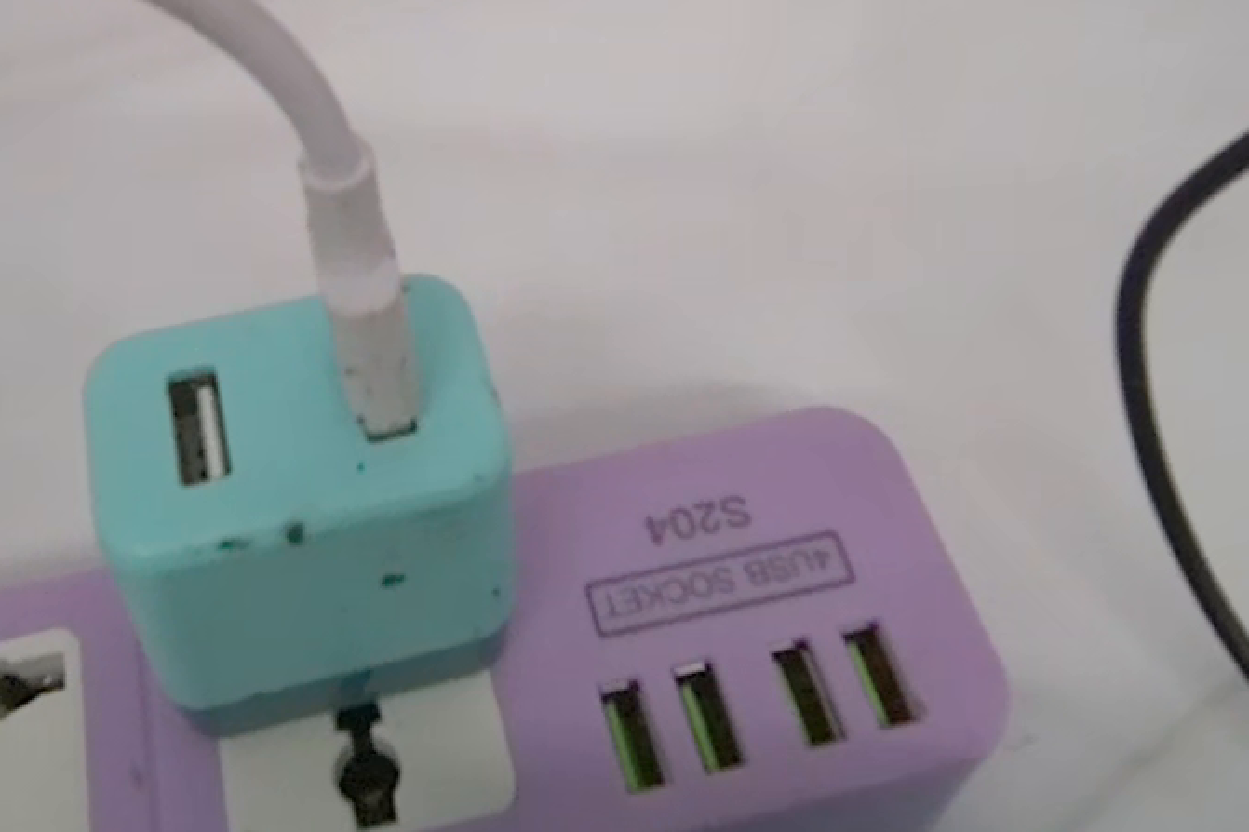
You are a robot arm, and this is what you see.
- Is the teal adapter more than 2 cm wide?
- Yep.
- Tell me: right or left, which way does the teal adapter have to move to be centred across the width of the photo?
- Right.
